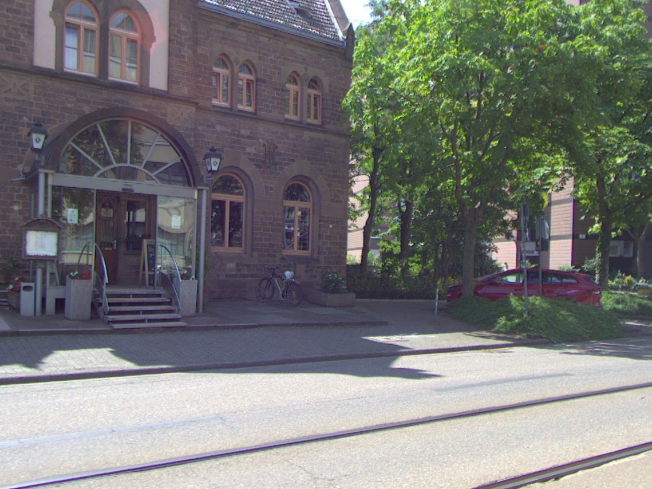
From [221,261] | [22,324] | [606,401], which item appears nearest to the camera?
[606,401]

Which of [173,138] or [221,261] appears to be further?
[221,261]

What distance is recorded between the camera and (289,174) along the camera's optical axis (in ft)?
58.3

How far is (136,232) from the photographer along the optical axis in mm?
14460

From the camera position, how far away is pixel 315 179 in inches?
720

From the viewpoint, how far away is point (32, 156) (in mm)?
12503

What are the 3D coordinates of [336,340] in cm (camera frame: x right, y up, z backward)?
(19, -181, -1105)

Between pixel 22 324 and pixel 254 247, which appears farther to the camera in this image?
pixel 254 247

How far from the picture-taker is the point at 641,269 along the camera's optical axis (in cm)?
4542

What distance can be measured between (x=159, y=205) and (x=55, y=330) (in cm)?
568

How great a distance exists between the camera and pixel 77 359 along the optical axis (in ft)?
25.3

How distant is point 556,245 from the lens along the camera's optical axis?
4863cm

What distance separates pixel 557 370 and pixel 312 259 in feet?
33.2

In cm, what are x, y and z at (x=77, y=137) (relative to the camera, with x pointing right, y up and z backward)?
(-612, 256, -1326)

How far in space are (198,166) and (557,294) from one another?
1075cm

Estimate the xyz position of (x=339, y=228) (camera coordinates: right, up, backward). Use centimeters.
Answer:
(39, 50, -1889)

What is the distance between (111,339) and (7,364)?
214 cm

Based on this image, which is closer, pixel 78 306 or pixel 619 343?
pixel 78 306

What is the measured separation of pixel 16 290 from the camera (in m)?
10.8

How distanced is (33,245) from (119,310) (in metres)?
2.20

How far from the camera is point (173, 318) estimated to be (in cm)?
1097

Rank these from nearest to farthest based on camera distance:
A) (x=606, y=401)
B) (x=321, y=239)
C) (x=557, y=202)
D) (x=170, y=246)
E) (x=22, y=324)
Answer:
(x=606, y=401) < (x=22, y=324) < (x=170, y=246) < (x=321, y=239) < (x=557, y=202)

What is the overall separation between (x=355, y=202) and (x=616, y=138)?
14959 millimetres
